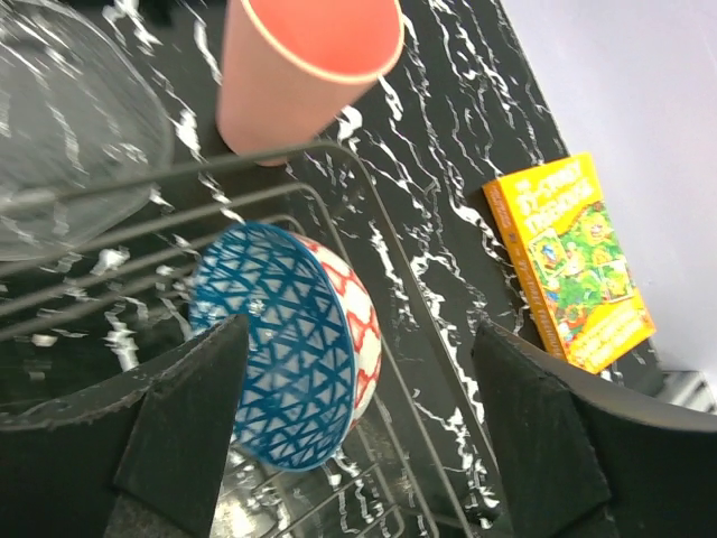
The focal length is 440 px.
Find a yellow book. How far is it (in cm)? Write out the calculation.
Location: (590, 316)
Edges: (535, 167), (608, 364)
Size in pixels = √((608 - 535)² + (364 - 167)²) = 210 px
Physical size ≈ 19.7 cm
Depth = focal length × physical size / size in pixels = 440 × 19.7 / 210 = 41.3 cm
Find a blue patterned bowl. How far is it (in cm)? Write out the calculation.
Location: (258, 274)
Edges: (230, 227), (324, 460)
Size in pixels = √((324 - 230)² + (460 - 227)²) = 251 px
Physical size ≈ 11.9 cm
Depth = focal length × physical size / size in pixels = 440 × 11.9 / 251 = 20.9 cm
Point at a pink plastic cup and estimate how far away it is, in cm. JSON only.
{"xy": [272, 66], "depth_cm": 20.3}
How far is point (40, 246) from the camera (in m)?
0.244
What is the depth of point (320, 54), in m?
0.277
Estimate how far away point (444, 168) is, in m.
0.396
